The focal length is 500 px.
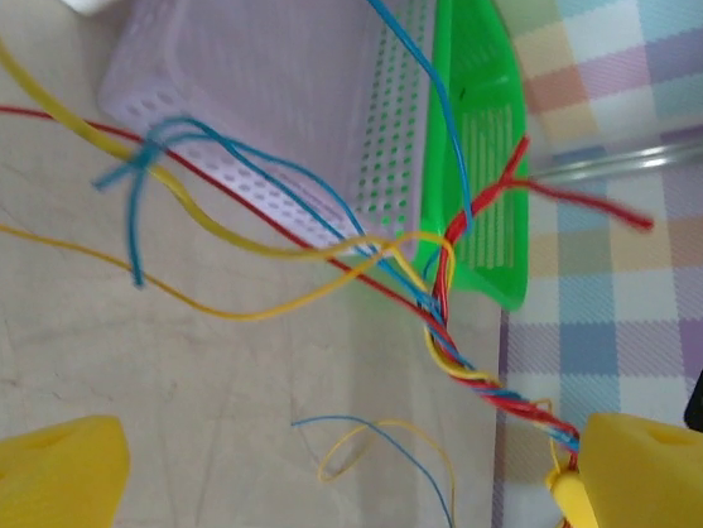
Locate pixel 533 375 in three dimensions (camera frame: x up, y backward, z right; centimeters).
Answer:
(-19.1, -85.1, 31.1)

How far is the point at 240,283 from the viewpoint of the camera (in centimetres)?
36.1

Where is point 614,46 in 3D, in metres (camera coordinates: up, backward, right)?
(0.303, -0.679, 0.366)

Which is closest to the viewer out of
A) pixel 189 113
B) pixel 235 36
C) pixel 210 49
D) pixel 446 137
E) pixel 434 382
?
pixel 189 113

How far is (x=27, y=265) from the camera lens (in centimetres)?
24.4

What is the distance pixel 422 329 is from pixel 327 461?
0.216 m

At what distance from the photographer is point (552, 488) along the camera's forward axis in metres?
0.243

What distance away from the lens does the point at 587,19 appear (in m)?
0.646

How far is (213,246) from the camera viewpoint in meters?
0.343

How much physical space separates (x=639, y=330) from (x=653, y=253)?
0.441ft

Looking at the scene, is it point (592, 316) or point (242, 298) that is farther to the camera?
point (592, 316)

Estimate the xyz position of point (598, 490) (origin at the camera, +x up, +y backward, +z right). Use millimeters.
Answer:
(-41, -89, 44)

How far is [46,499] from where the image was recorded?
0.071m

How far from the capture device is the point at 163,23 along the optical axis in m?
0.240

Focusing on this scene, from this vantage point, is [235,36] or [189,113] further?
[235,36]

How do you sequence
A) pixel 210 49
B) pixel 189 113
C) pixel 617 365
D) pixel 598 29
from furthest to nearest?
pixel 617 365, pixel 598 29, pixel 210 49, pixel 189 113

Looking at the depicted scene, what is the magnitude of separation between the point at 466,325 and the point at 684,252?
399mm

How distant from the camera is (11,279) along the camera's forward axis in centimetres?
23.8

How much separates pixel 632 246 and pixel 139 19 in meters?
0.833

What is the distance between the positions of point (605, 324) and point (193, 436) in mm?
724

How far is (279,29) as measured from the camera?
417 millimetres

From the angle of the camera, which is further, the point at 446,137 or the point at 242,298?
the point at 446,137

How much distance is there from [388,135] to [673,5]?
1.453 ft
